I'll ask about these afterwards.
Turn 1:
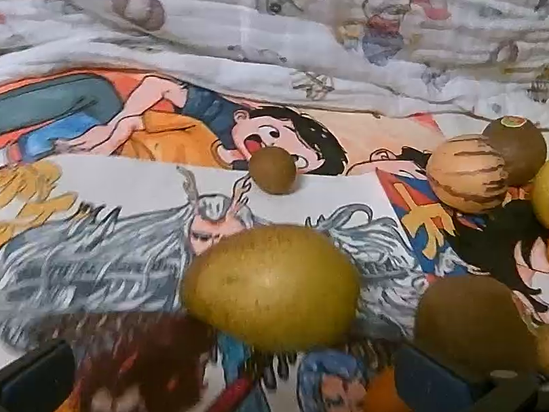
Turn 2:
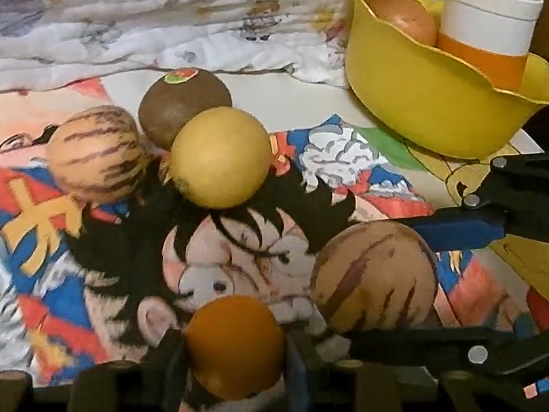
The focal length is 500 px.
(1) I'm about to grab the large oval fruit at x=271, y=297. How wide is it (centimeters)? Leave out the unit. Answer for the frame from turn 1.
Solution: 5.2
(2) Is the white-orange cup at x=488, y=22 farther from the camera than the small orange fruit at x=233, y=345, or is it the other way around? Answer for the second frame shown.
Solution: white-orange cup
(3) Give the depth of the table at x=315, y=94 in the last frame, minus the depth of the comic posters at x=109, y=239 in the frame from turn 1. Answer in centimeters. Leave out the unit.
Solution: 18.7
